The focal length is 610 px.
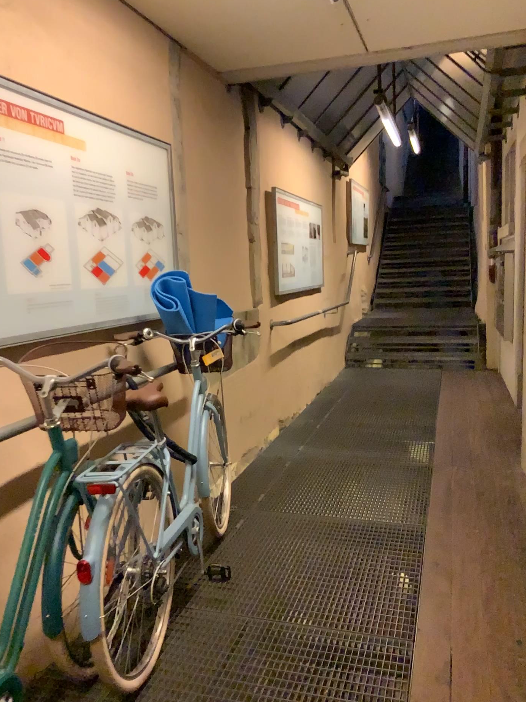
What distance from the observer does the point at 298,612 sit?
93.3 inches

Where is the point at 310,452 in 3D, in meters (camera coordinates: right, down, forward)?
(0.32, 0.70, 4.20)

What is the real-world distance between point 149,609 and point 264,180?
3.53m

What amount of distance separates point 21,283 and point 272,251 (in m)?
3.03

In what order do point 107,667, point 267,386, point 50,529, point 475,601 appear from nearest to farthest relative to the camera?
1. point 50,529
2. point 107,667
3. point 475,601
4. point 267,386

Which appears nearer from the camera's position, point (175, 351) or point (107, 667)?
point (107, 667)

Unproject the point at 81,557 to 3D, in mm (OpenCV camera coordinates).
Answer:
(-502, 572, 1681)

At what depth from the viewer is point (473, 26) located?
3.22 metres

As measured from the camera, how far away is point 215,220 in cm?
414

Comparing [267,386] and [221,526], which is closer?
[221,526]

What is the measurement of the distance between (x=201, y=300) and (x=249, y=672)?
5.19ft

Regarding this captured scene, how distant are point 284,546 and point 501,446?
1.97 metres

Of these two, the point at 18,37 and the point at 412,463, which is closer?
the point at 18,37

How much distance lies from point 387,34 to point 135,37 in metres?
1.37

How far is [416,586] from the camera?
8.24 feet

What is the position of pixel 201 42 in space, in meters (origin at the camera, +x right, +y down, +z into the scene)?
(-0.34, -1.70, 3.34)

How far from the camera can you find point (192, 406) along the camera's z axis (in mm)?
2678

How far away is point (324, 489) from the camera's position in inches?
141

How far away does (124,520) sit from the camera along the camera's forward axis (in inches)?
80.7

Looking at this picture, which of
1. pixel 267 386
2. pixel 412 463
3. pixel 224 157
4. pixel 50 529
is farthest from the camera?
pixel 267 386

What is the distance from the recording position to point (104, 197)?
8.56 ft

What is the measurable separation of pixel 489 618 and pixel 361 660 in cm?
55

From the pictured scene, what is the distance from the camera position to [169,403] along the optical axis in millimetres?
2633
